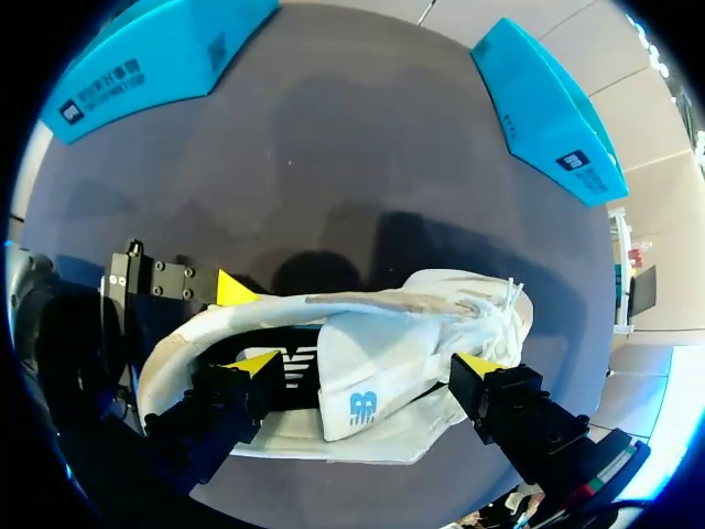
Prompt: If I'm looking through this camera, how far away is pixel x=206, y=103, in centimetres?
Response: 15 centimeters

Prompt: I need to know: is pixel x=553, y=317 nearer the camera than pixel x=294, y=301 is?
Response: no

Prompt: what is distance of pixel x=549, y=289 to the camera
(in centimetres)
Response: 27 centimeters

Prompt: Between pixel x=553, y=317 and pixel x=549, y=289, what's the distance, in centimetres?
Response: 5 centimeters

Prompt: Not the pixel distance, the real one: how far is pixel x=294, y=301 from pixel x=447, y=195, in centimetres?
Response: 20 centimeters

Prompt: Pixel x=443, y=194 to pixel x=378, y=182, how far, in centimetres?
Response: 7 centimeters

